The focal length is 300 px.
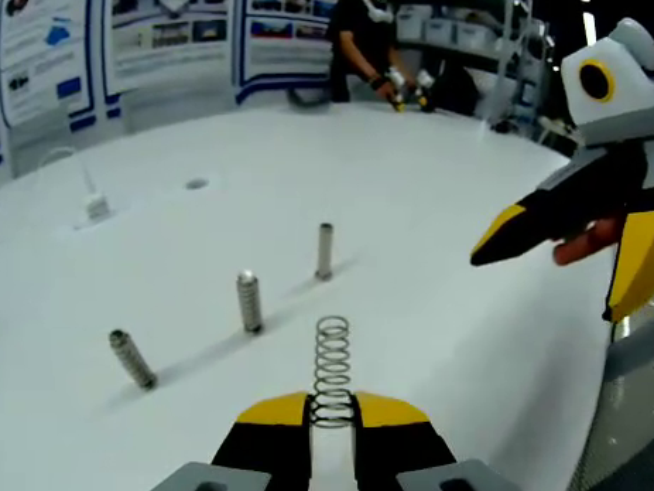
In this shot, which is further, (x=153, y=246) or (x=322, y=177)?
(x=322, y=177)

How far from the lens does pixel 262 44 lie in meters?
1.884

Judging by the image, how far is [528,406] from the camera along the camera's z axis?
17.6 cm

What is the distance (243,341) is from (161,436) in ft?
0.332

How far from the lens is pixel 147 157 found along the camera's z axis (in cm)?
57.5

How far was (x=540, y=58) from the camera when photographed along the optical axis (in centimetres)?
211.2

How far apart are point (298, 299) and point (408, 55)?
3582mm

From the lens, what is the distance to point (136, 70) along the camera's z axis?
140.3 centimetres

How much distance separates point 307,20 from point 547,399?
270.4cm

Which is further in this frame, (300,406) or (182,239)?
(182,239)

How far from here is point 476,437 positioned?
0.161m

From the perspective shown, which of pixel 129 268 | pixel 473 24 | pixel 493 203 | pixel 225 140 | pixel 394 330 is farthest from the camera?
pixel 473 24

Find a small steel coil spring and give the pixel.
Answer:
(331, 354)

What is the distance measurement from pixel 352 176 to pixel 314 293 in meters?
0.296

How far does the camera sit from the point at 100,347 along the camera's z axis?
0.194m

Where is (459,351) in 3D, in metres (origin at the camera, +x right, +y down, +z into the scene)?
(0.113, 0.089, 0.226)

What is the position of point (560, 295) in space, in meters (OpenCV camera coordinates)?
(0.292, 0.060, 0.289)

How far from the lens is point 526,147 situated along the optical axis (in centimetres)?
106.1
